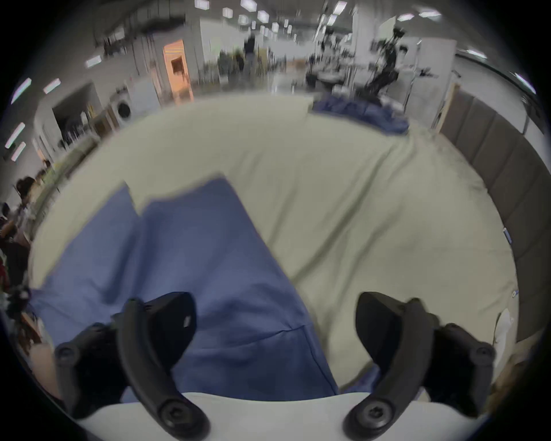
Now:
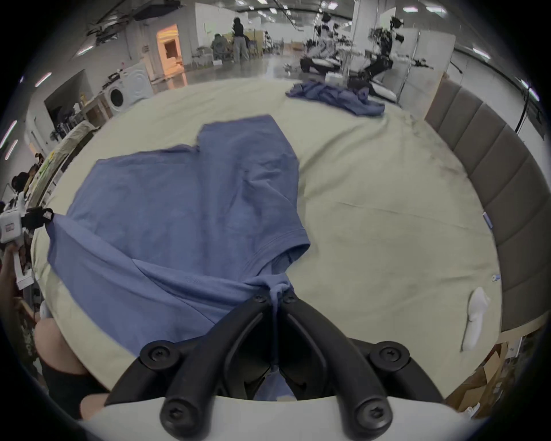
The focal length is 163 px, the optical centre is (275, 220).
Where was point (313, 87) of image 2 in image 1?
[337, 103]
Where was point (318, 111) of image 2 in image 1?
[347, 130]
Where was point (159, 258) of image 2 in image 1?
hidden
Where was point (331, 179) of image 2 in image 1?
[388, 218]
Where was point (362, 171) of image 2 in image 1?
[412, 204]
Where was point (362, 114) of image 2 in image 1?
[390, 132]
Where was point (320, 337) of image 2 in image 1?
on the gripper
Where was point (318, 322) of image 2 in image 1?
on the gripper
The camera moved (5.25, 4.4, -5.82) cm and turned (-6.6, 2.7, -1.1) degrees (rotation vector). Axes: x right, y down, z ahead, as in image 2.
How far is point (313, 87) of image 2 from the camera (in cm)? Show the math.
Match in image 1: (337, 103)
Lens distortion: too large to triangulate
Depth ≈ 44.3 cm
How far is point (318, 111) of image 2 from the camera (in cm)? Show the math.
Match in image 1: (347, 130)
Lens distortion: too large to triangulate
Depth ≈ 39.1 cm
